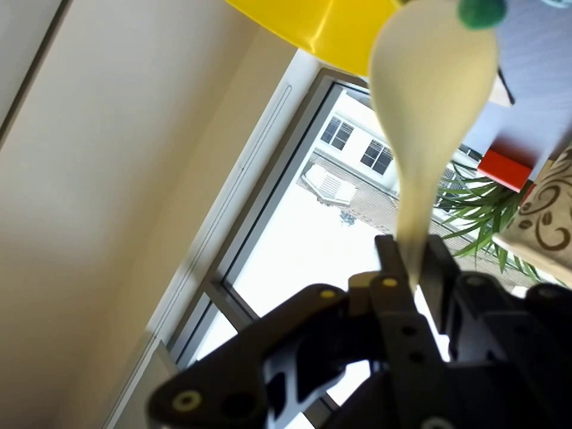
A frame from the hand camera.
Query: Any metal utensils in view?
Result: no
Query: How far apart are the point at (339, 317) and the point at (226, 261) in real space, point to point?
Result: 1.649 m
